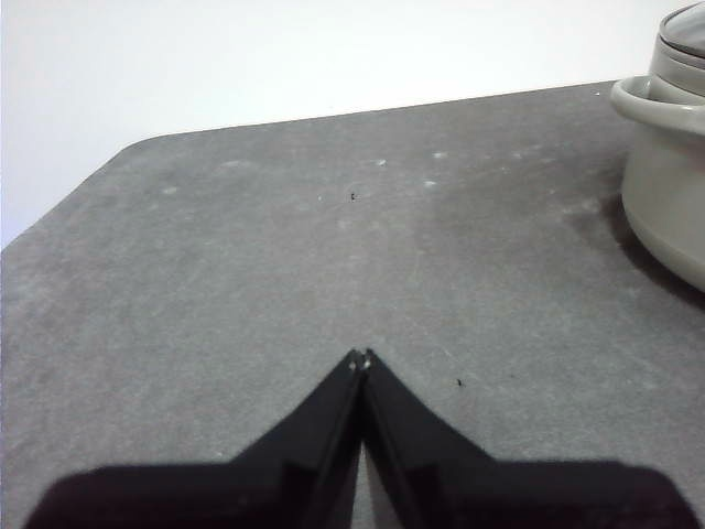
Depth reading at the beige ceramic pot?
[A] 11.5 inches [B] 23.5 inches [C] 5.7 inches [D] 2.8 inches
A
